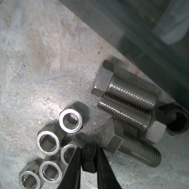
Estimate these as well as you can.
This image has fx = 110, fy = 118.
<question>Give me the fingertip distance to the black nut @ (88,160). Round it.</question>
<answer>1cm.</answer>
